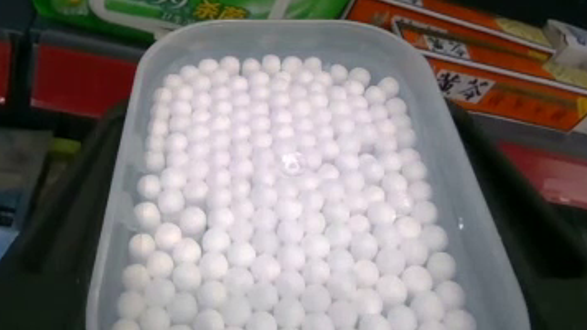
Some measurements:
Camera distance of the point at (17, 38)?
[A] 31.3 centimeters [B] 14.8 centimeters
[A] 31.3 centimeters

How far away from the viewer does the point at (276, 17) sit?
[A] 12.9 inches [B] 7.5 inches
[A] 12.9 inches

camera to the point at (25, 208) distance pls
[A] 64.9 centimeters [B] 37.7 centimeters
[A] 64.9 centimeters

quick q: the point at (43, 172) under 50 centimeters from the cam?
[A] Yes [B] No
[B] No

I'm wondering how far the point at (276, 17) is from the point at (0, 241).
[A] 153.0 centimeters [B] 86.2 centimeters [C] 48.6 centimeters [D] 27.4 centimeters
[C] 48.6 centimeters

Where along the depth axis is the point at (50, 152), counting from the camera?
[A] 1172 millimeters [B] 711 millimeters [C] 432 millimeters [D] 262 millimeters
[B] 711 millimeters

